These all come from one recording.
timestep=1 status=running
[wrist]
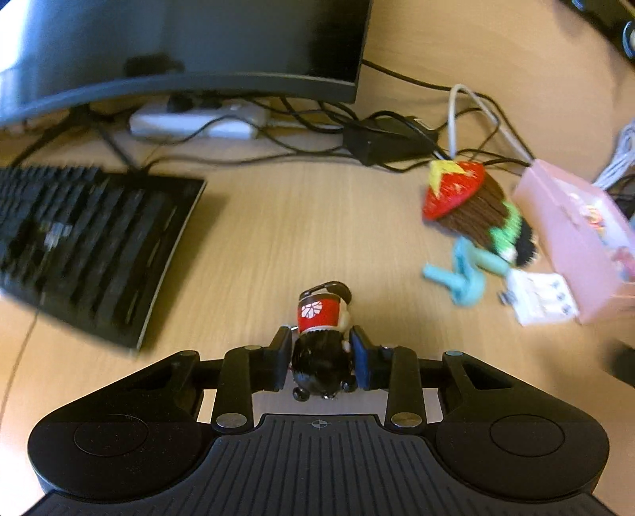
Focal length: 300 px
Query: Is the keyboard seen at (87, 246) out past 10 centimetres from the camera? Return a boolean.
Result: true
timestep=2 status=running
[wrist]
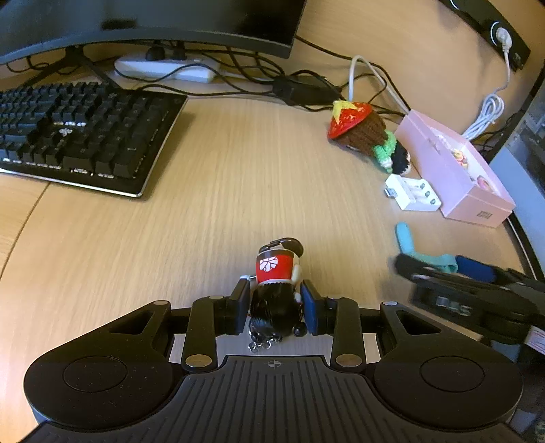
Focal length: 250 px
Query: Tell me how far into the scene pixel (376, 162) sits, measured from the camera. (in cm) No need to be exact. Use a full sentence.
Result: The depth of pixel (376, 162) is 33 centimetres.
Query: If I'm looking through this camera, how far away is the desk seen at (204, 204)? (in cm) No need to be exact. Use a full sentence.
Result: The distance between the camera and the desk seen at (204, 204) comes out to 20 centimetres.
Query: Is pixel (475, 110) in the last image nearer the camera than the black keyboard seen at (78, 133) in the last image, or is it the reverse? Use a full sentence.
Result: Pixel (475, 110) in the last image and the black keyboard seen at (78, 133) in the last image differ in depth, and the closer of them is the black keyboard seen at (78, 133) in the last image.
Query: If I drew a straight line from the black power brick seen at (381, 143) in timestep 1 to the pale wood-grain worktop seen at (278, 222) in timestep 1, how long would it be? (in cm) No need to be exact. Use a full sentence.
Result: The distance from the black power brick seen at (381, 143) in timestep 1 to the pale wood-grain worktop seen at (278, 222) in timestep 1 is 15 centimetres.
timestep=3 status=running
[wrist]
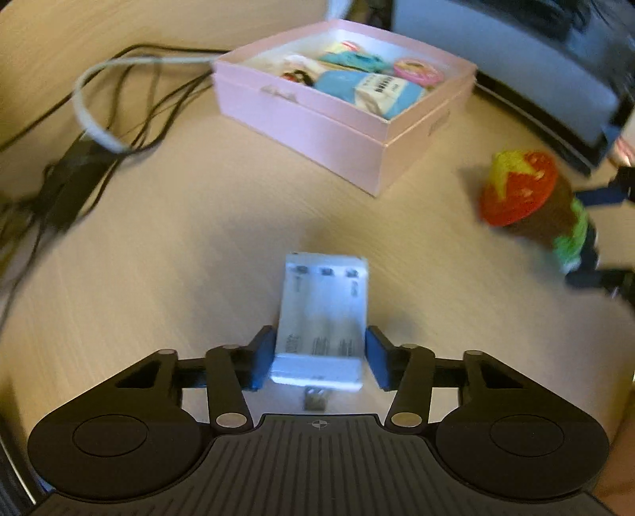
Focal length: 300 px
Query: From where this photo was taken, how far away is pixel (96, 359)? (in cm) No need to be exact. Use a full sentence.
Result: Pixel (96, 359) lies at roughly 15 centimetres from the camera.
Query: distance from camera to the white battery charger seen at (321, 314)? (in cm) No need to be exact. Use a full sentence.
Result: The white battery charger seen at (321, 314) sits 15 centimetres from the camera.
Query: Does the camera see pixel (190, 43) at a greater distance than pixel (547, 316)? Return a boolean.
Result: true
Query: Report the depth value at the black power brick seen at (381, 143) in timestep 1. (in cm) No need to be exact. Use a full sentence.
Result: The black power brick seen at (381, 143) in timestep 1 is at a depth of 29 centimetres.
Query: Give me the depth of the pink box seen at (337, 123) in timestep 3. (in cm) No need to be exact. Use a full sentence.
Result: The estimated depth of the pink box seen at (337, 123) in timestep 3 from the camera is 19 centimetres.
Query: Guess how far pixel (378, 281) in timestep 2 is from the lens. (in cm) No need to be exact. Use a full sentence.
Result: Relative to the camera, pixel (378, 281) in timestep 2 sits at a depth of 21 centimetres.
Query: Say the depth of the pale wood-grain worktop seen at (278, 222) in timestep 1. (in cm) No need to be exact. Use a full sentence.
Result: The depth of the pale wood-grain worktop seen at (278, 222) in timestep 1 is 23 centimetres.
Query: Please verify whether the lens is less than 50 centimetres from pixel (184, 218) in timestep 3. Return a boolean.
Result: true
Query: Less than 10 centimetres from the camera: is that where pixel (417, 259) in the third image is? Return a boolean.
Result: false
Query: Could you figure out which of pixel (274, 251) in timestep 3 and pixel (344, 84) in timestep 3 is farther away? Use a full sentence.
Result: Comparing pixel (274, 251) in timestep 3 with pixel (344, 84) in timestep 3, the object at greater depth is pixel (344, 84) in timestep 3.
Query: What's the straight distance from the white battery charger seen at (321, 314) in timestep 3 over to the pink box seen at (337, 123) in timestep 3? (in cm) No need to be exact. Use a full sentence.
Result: The pink box seen at (337, 123) in timestep 3 lies at a distance from the white battery charger seen at (321, 314) in timestep 3 of about 13 centimetres.
